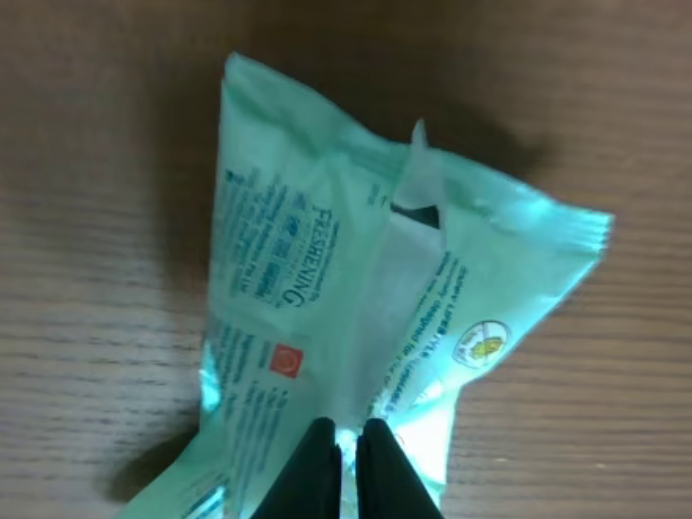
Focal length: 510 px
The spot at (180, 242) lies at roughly 120mm from the camera.
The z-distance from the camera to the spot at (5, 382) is 121mm.
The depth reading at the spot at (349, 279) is 109mm.
